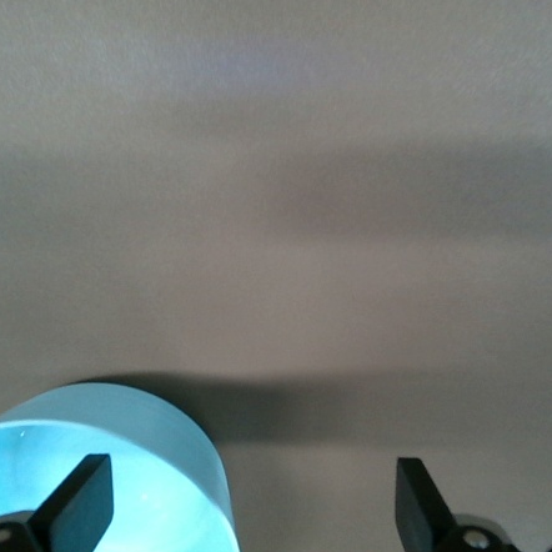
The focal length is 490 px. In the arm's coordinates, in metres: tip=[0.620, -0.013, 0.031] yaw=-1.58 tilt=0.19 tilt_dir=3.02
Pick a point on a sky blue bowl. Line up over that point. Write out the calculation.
Sky blue bowl: at (169, 538)
Where the gripper would land: (264, 413)
Offset right in the image ≈ -0.044 m
Offset up in the image ≈ -0.063 m
Image right, in the arm's axes = (cos(yaw), sin(yaw)) = (cos(-1.58), sin(-1.58)) = (-0.009, -1.000)
Image up, in the arm's axes = (-sin(yaw), cos(yaw)) = (1.000, -0.009)
Move = offset right * image right + offset up * image up = -0.044 * (-0.009, -1.000) + (-0.063) * (1.000, -0.009) = (-0.063, 0.045) m
Goal = tip + move = (0.620, -0.013) + (-0.063, 0.045) = (0.557, 0.032) m
Distance to move = sqrt((-0.063)^2 + 0.045^2) = 0.077 m
Lined up before the move (within 0.02 m)? 0.077 >= 0.02, so no
